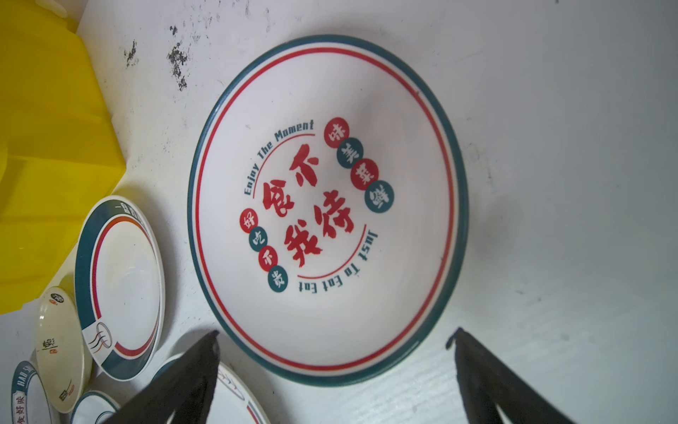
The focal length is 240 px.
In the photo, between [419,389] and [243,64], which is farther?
[243,64]

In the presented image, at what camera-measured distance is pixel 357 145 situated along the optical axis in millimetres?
154

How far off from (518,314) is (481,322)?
1.7cm

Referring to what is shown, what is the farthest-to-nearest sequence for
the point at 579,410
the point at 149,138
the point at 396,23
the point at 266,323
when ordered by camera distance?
1. the point at 149,138
2. the point at 266,323
3. the point at 396,23
4. the point at 579,410

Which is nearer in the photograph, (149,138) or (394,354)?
(394,354)

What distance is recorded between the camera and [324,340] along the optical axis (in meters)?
0.16

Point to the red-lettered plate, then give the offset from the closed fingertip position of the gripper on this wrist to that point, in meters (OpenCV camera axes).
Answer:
(327, 209), offset (-0.006, -0.050, 0.068)

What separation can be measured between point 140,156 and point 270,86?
19.8 centimetres

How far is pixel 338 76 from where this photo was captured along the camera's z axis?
15.1 centimetres

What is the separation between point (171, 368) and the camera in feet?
0.24

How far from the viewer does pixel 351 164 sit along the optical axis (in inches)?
6.14

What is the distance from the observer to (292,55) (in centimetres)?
15.7

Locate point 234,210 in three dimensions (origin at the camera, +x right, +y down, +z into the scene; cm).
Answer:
(-8.3, 0.1, 19.0)

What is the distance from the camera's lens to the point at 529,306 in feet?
0.39

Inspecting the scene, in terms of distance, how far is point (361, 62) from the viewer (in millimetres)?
142

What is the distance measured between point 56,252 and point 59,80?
0.706 feet

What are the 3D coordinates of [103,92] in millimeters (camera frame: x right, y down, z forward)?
(-297, -138, 301)

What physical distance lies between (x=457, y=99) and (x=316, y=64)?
8.9cm
